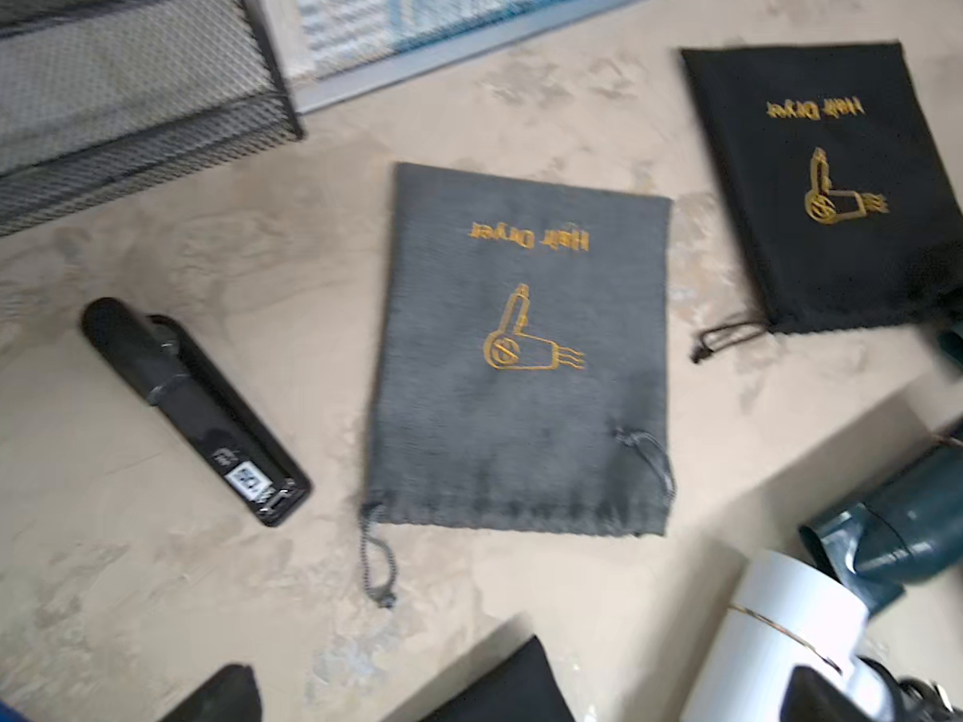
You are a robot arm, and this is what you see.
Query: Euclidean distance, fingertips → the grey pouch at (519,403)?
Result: roughly 28.1 centimeters
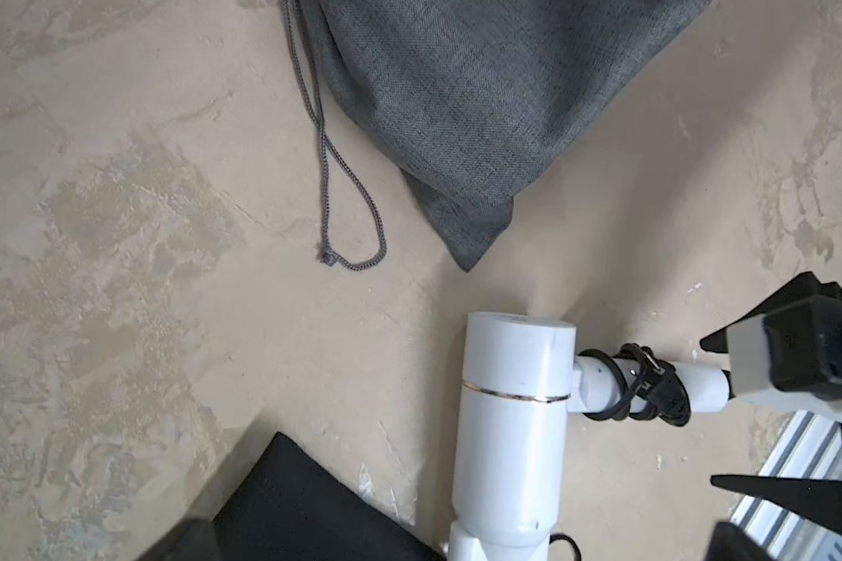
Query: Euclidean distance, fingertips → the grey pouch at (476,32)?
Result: roughly 24.2 centimeters
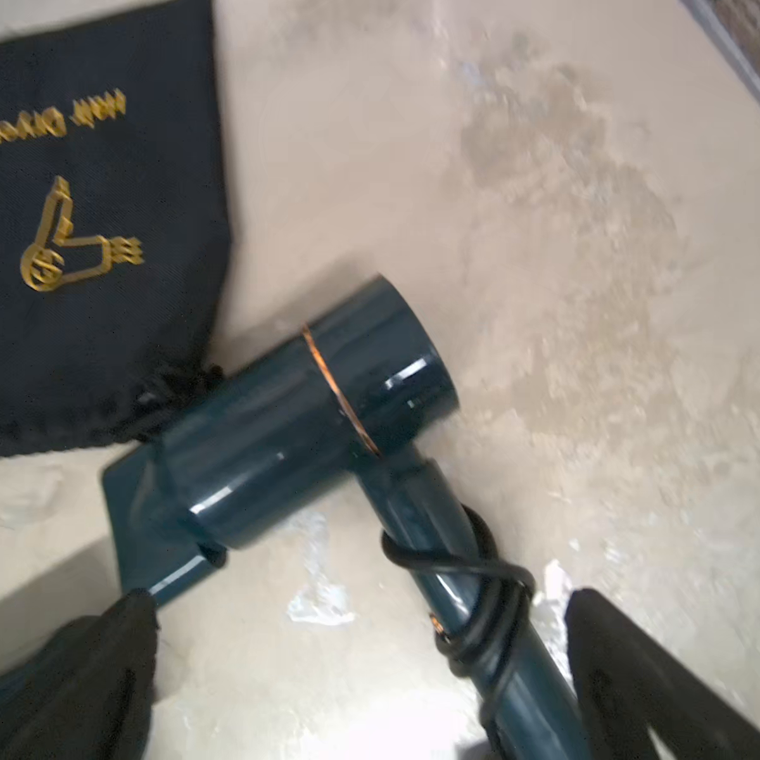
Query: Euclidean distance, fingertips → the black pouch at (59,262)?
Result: roughly 27.0 centimeters
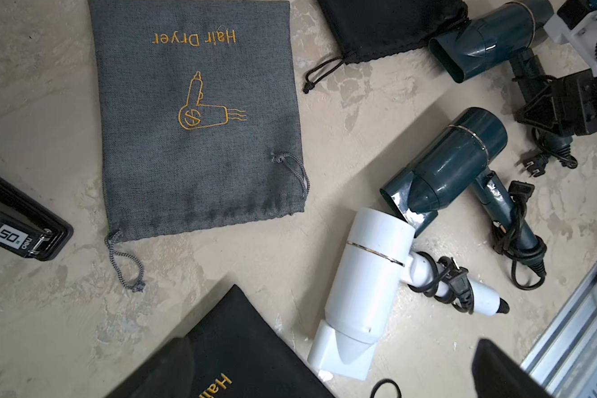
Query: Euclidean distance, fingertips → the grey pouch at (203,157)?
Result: roughly 28.4 centimeters
